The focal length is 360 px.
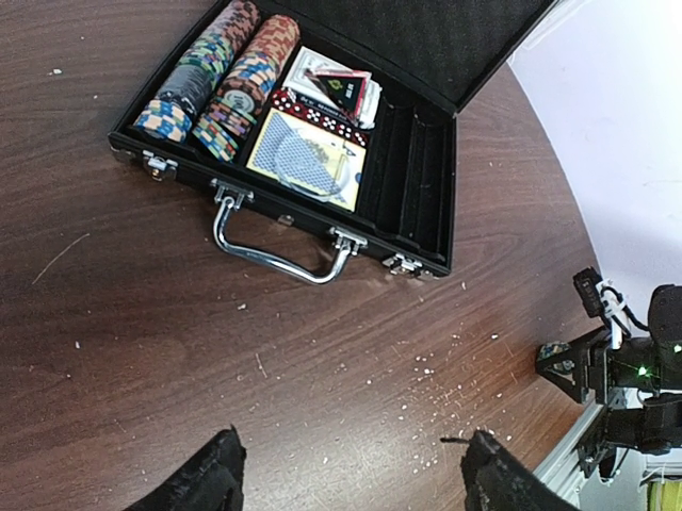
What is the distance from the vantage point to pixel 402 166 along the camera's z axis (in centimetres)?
33.7

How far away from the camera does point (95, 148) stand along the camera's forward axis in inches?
8.63

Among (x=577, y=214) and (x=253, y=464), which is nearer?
(x=253, y=464)

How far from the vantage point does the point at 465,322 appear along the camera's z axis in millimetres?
347

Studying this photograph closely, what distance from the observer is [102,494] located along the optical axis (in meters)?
0.164

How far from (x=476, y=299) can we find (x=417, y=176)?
0.472ft

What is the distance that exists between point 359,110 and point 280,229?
13.4cm

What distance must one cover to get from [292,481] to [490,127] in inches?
20.16

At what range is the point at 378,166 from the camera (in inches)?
13.20

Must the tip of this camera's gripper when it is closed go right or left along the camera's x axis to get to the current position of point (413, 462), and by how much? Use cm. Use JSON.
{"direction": "right", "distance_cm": 5.4}

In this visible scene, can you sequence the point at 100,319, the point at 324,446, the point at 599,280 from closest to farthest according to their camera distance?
the point at 100,319 → the point at 324,446 → the point at 599,280

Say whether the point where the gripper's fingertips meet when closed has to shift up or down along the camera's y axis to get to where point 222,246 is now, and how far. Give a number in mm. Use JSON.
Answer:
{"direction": "up", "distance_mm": 67}

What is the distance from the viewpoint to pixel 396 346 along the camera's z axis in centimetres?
30.1

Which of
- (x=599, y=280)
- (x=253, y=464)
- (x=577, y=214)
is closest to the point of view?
(x=253, y=464)

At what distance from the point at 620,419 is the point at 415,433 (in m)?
0.391

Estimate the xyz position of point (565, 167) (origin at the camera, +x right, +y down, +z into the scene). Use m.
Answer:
(0.412, -0.188, 0.586)

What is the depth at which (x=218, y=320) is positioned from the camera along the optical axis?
23.8cm

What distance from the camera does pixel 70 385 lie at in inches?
6.91

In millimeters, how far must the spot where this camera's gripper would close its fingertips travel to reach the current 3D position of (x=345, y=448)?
184

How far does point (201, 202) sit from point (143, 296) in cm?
8.3

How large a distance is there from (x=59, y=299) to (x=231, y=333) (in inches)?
5.00

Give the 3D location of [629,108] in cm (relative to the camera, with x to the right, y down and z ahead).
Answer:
(51.3, -29.1, 47.8)

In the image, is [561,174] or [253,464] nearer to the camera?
[253,464]

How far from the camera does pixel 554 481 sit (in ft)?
1.182

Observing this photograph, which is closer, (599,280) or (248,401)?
(248,401)

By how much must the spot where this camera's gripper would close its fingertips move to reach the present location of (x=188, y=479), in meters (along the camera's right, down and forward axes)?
(-0.037, -0.006, -0.029)

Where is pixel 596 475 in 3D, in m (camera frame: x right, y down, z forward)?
(0.387, 0.330, 0.406)
